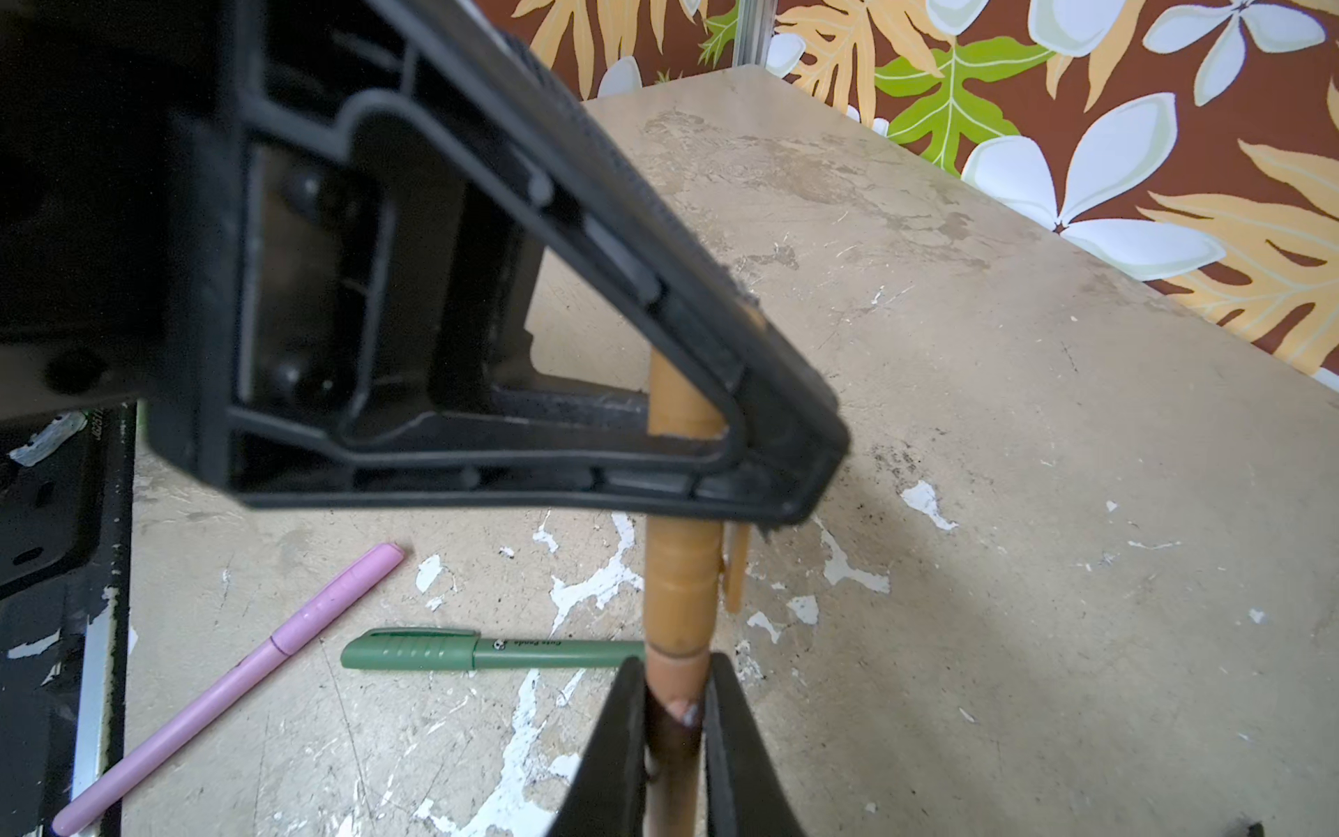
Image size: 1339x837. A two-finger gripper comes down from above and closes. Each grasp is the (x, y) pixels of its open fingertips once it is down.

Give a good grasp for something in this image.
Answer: [[474, 701], [492, 609]]

